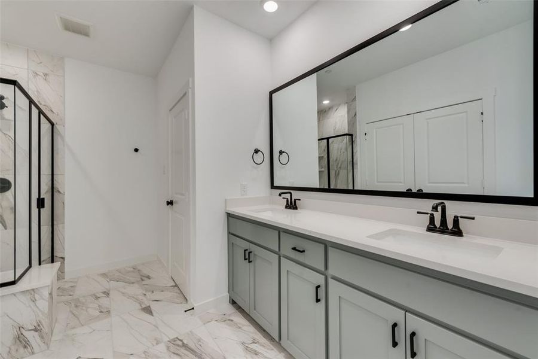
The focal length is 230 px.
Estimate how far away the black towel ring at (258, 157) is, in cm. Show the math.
Opposite edges: (257, 148), (257, 165)
Real size ≈ 17.6 cm
Size in the image = 165 - 148 = 17 px
Distance = focal length × real size / size in the image = 230 × 17.6 / 17 = 238.1 cm
